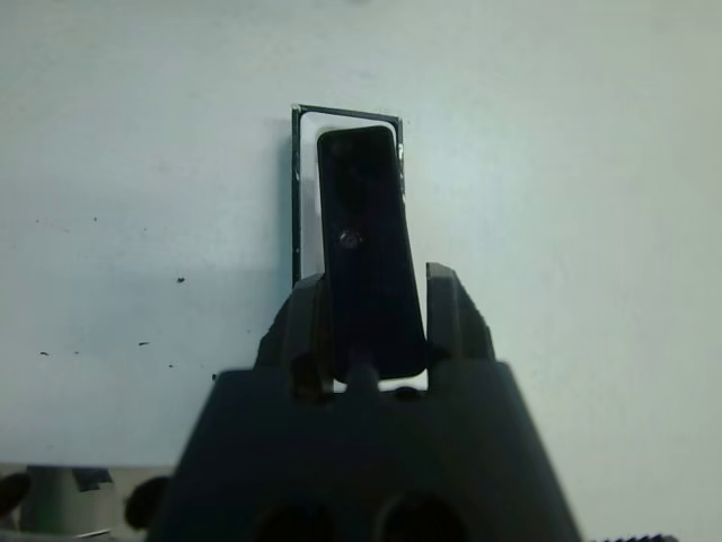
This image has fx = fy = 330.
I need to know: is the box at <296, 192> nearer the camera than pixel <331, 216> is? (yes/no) No.
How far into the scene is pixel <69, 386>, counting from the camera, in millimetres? 130
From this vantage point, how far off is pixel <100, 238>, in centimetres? 13.7
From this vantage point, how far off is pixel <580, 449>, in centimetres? 18.1
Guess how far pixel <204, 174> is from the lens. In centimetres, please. 14.9
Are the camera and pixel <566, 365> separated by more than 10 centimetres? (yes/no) Yes.
